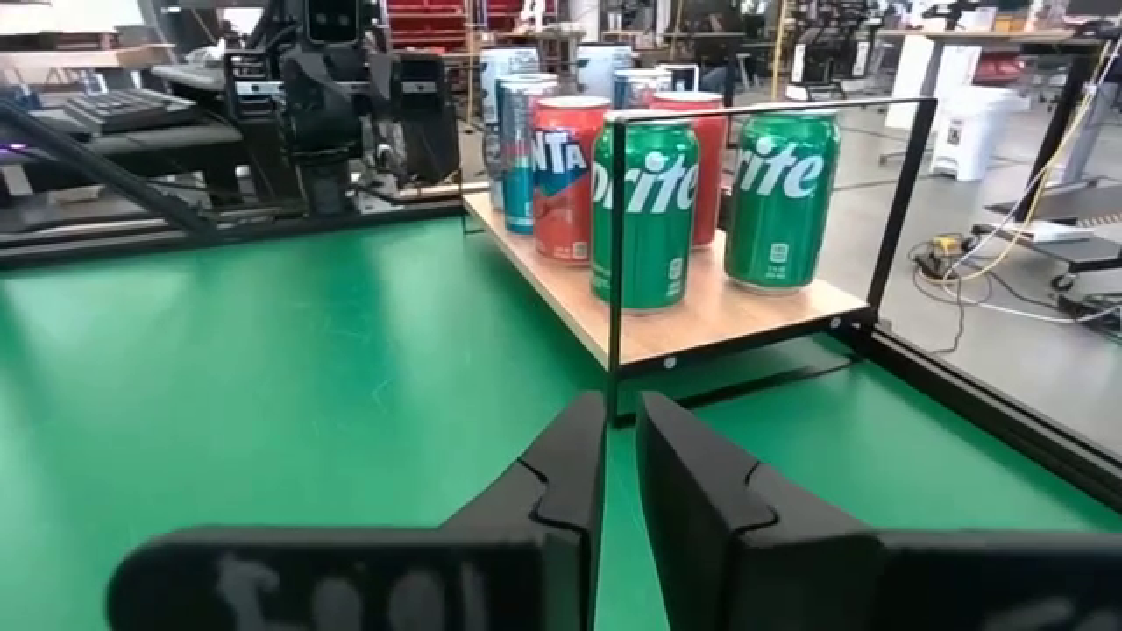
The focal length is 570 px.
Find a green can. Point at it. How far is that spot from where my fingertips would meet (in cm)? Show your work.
Where the fingertips would meet: at (623, 412), depth ≈ 10.9 cm
Green can: at (789, 139), depth ≈ 34.9 cm
Ahead = object depth - fingertip depth = 34.9 - 10.9 = 24.0 cm
Right of the fingertips ≈ 12.7 cm
Down from the fingertips ≈ -12.8 cm
Total distance = √(ahead² + right² + down²) = √(24.0² + 12.7² + (-12.8)²) = 30.0 cm
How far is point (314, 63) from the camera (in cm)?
50.6
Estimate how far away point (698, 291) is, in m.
0.405
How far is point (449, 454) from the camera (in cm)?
32.6
